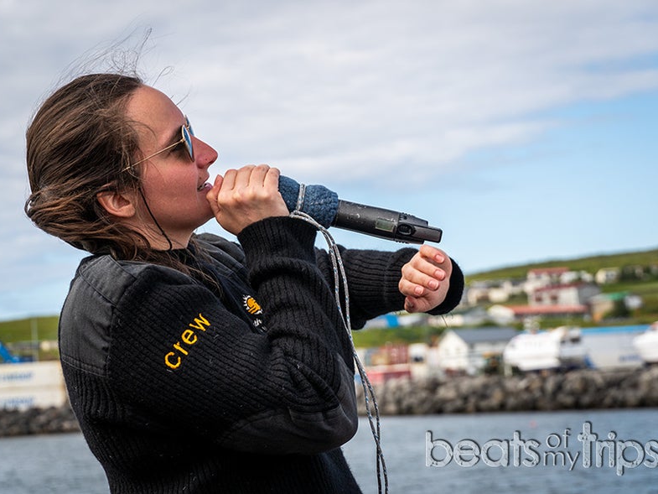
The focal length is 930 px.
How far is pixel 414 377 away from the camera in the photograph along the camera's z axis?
64.6 meters

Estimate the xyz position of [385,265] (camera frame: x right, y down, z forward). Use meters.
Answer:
(0.13, 0.04, 2.22)

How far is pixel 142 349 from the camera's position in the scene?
1629 mm

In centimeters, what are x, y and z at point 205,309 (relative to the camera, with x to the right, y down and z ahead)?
(-23, 12, 170)

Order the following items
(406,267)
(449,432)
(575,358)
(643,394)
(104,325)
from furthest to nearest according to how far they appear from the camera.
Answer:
1. (575,358)
2. (643,394)
3. (449,432)
4. (406,267)
5. (104,325)

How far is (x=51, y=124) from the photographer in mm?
1858

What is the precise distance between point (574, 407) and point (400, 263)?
44.1 meters

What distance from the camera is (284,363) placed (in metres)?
1.64

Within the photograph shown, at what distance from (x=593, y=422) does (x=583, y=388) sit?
986 cm

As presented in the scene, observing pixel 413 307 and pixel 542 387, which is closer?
pixel 413 307

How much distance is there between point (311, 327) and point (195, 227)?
0.39 metres

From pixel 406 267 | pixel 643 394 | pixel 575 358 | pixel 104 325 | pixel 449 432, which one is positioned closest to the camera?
pixel 104 325

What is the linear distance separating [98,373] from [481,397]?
156ft

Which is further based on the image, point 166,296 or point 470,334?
point 470,334

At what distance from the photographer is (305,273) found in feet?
5.85

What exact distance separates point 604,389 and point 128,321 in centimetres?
4452

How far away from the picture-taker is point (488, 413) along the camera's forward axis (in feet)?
152

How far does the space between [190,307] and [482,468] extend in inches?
1183

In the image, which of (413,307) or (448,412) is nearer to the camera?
(413,307)

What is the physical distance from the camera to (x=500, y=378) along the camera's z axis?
5230cm

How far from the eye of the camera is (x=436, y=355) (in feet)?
215

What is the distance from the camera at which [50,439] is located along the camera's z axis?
52549 millimetres

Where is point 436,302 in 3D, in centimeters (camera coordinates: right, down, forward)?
(24, 13, 210)
